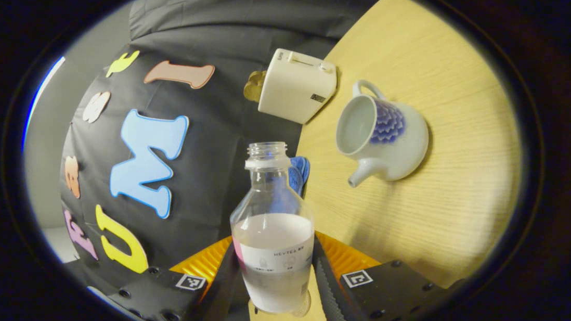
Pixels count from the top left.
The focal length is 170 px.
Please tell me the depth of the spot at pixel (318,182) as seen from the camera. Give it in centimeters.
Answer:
32.4 cm.
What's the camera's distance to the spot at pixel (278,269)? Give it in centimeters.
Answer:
8.7 cm.
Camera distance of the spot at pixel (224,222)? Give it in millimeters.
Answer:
431 mm.
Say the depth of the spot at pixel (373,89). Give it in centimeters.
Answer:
14.9 cm.
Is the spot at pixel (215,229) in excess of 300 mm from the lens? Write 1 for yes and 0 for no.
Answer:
1
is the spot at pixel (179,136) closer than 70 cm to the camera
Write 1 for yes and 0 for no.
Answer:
1
